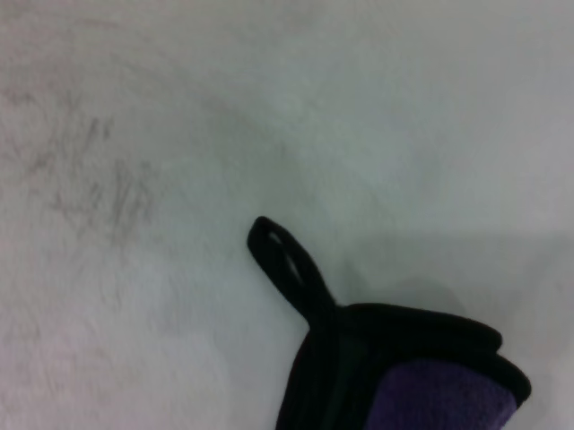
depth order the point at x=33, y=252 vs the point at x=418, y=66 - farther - The point at x=418, y=66
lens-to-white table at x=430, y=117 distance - 240 millimeters
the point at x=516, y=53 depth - 258 millimeters
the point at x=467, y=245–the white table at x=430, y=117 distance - 58 millimeters
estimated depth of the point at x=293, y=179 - 220 millimeters
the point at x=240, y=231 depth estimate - 211 millimeters
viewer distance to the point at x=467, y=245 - 229 millimeters
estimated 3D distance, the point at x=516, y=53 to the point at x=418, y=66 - 51 millimeters
